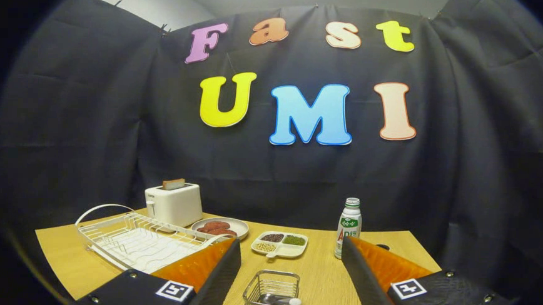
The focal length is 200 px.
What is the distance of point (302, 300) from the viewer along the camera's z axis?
0.288 m

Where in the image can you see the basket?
(271, 298)

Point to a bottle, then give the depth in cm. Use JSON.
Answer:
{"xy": [348, 227], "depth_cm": 44.2}

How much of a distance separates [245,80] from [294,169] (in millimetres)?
521

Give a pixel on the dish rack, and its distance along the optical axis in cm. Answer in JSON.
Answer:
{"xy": [137, 239], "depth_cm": 48.0}

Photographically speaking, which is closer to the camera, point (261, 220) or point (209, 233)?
point (209, 233)

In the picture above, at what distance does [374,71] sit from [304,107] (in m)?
0.374

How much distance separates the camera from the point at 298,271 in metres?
0.407

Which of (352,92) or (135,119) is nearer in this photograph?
(352,92)

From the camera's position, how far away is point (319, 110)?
81.6 cm

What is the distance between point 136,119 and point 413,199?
4.890 ft

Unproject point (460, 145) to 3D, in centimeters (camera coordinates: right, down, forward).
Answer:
(76.7, -4.7, 57.6)

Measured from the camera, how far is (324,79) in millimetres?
818

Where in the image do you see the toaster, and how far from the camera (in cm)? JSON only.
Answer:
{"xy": [173, 204], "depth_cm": 61.8}

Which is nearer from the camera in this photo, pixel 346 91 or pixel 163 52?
pixel 346 91

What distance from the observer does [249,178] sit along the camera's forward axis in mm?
879

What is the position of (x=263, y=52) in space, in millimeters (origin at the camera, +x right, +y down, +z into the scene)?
(-55, -564, 902)

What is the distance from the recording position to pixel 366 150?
2.473ft

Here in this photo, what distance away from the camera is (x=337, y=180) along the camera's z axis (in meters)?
0.781

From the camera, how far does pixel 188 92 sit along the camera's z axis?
98.3 cm

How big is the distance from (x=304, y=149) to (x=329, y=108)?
22.0 cm
